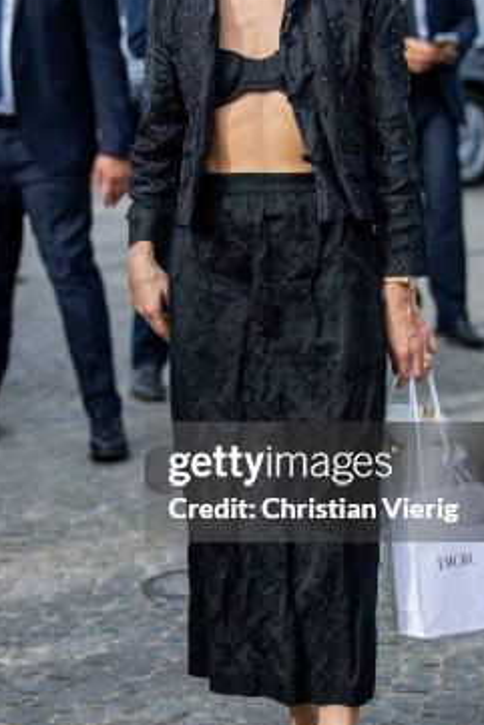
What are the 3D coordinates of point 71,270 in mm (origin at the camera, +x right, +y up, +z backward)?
(-566, 306, -6817)

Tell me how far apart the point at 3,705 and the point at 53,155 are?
2570mm

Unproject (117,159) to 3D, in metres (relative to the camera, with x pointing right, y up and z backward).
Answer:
(-0.40, 0.66, -6.65)

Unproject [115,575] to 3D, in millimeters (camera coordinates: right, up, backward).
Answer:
(-339, -570, -5544)

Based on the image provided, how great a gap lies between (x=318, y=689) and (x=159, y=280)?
0.86 m

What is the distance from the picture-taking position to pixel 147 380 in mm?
7732

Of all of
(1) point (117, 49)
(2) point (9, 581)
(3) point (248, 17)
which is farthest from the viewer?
(1) point (117, 49)

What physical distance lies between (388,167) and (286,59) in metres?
0.28

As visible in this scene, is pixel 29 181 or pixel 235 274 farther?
pixel 29 181

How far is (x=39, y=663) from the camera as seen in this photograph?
15.9 ft

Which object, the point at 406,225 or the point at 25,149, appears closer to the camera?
the point at 406,225

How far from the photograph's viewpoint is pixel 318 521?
3.83 m

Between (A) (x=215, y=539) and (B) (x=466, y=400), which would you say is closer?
(A) (x=215, y=539)

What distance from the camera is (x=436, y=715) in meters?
4.45

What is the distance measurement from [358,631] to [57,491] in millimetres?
2752

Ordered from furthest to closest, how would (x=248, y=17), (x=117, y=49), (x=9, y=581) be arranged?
1. (x=117, y=49)
2. (x=9, y=581)
3. (x=248, y=17)

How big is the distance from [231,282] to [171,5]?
0.54 metres

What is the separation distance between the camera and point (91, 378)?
6832mm

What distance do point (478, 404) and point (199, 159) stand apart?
12.6ft

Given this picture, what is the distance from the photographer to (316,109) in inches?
148

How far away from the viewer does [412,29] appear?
27.5 feet

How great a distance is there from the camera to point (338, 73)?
12.4 feet

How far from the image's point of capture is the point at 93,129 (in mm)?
6852
